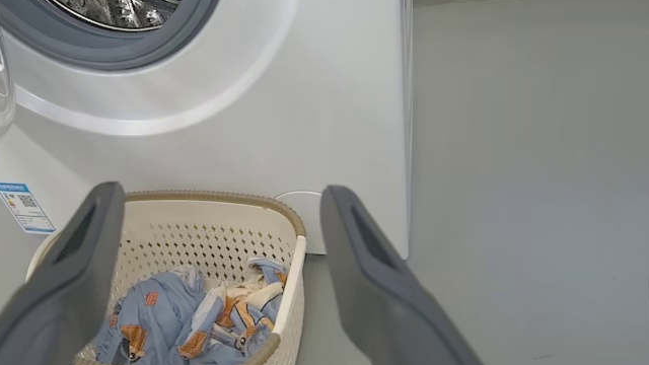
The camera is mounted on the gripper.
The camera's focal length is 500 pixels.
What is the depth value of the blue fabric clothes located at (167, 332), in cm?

Approximately 53.0 centimetres.

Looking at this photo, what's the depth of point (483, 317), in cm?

Approximately 59.0 centimetres.

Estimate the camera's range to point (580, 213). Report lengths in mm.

Approximately 685 millimetres.

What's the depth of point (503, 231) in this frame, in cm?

Approximately 67.4 centimetres.

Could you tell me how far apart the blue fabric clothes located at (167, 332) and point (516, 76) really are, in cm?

Approximately 71.1 centimetres.

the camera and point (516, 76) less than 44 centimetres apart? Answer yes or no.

No.

